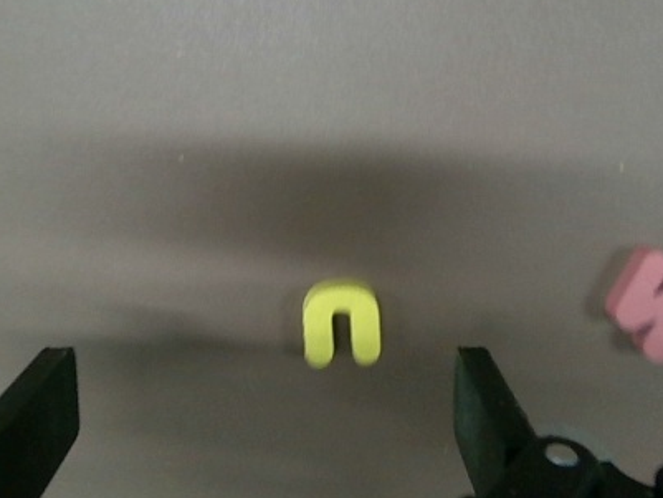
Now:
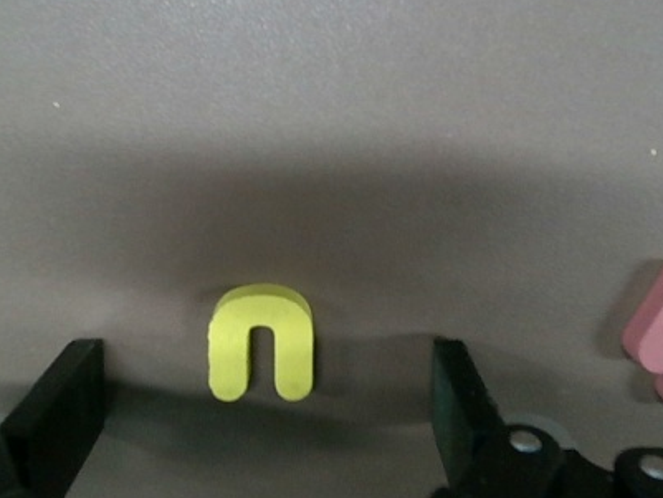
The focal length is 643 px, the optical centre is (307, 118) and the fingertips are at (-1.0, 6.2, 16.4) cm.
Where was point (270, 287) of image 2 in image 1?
[345, 282]
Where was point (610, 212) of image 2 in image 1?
[591, 211]
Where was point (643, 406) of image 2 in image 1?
[623, 356]
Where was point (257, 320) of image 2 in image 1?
[337, 306]
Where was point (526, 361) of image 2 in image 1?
[535, 326]
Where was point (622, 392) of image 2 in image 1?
[607, 347]
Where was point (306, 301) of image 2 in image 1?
[373, 292]
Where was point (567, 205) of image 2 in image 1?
[558, 208]
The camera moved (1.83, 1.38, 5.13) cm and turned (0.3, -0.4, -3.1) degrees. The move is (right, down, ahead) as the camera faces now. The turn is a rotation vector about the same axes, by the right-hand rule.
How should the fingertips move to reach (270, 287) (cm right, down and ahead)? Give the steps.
Same point in image 1: (345, 282)
Lens distortion: small
Without the rotation = (345, 282) rotated by (-0.3, 0.4, 3.1) degrees = (341, 288)
Disparity in x = 341 - 270 = 71 px
Pixels from centre = 341 - 307 = 34 px
Depth = (focal length × move right - pixels from centre × move ahead) / disparity = (643 × 1.83 - 34 × 5.13) / 71 = (1176.69 - 174.42) / 71 = 1002.27 / 71 = 14.1 cm
Right of the camera = (x - centre x) × depth / focal length = (270 - 307) × 14.1 / 643 = -0.8 cm
Down from the camera = (y - centre y) × depth / focal length = (287 - 118) × 14.1 / 643 = 3.7 cm
Offset = (right, down, depth) - fingertips = (-0.8, 3.7, 14.1) - (-1.0, 6.2, 16.4) = (0.2, -2.5, -2.3) cm
Between the fingers? no
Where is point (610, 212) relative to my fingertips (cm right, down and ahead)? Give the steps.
Same point in image 1: (591, 211)
Lens distortion: small
Without the rotation = (591, 211) rotated by (-0.3, 0.4, 3.1) degrees = (591, 230)
Disparity in x = 591 - 610 = -19 px
Pixels from centre = 591 - 307 = 284 px
Depth = (focal length × move right - pixels from centre × move ahead) / disparity = (643 × 1.83 - 284 × 5.13) / (-19) = (1176.69 - 1456.92) / (-19) = -280.23 / (-19) = 14.7 cm
Right of the camera = (x - centre x) × depth / focal length = (610 - 307) × 14.7 / 643 = 6.9 cm
Down from the camera = (y - centre y) × depth / focal length = (212 - 118) × 14.7 / 643 = 2.1 cm
Offset = (right, down, depth) - fingertips = (6.9, 2.1, 14.7) - (-1.0, 6.2, 16.4) = (7.9, -4.1, -1.7) cm
Between the fingers? no
